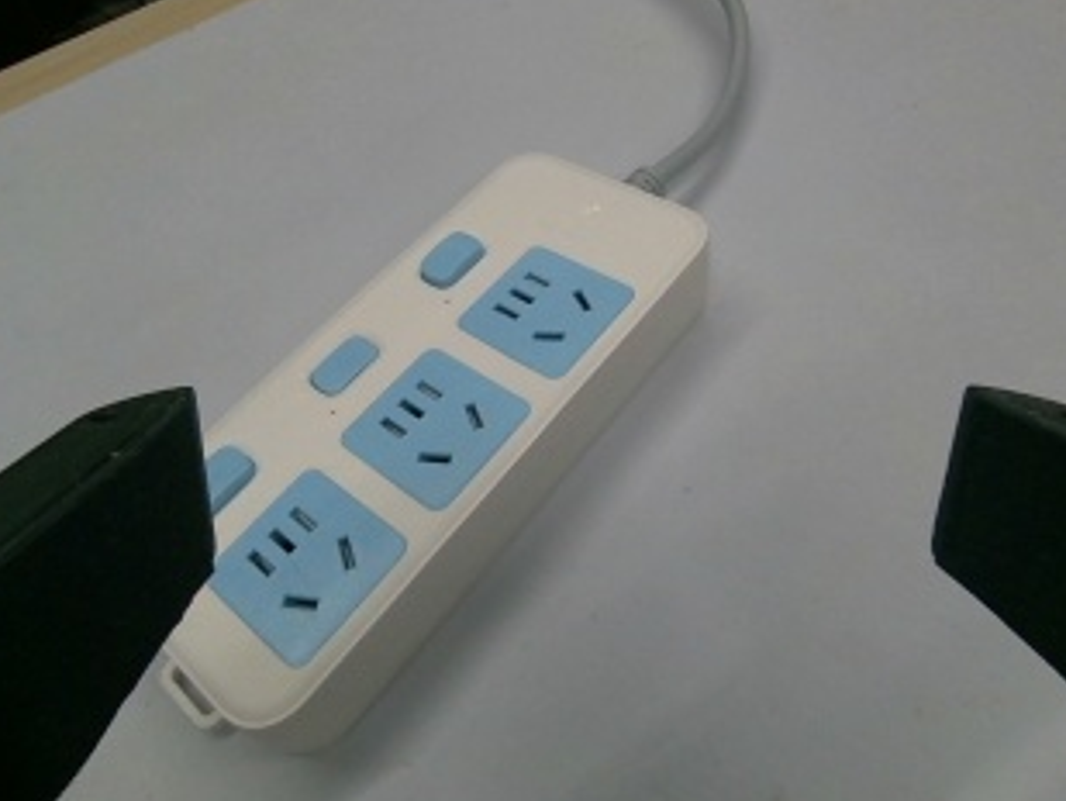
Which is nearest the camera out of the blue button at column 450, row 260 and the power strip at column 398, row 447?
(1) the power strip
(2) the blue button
1
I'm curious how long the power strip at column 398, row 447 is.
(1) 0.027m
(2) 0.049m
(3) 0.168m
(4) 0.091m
3
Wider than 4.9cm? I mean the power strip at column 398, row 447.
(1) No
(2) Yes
2
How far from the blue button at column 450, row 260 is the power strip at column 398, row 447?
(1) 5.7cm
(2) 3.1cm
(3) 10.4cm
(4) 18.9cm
1
